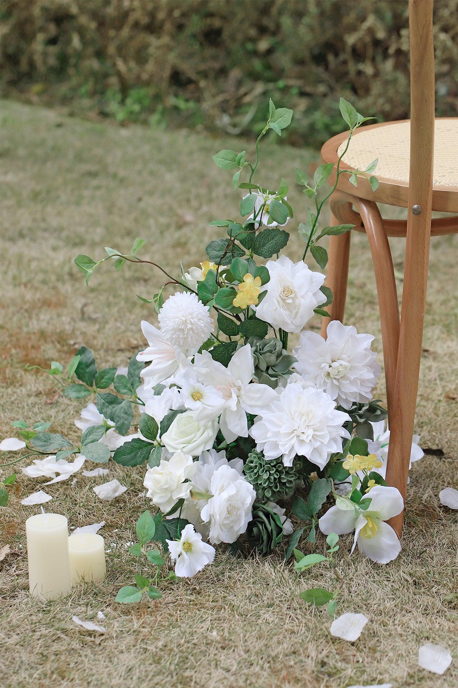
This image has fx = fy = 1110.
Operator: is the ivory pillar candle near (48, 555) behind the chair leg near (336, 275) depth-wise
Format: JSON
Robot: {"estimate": false}
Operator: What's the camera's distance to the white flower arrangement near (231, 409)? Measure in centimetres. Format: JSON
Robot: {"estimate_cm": 146}
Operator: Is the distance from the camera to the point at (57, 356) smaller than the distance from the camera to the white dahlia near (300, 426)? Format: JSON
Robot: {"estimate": false}
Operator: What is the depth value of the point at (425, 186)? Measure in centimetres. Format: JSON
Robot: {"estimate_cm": 139}
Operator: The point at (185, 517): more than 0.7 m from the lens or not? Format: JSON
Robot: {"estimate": true}
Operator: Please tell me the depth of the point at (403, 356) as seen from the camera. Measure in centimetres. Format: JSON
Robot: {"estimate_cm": 146}
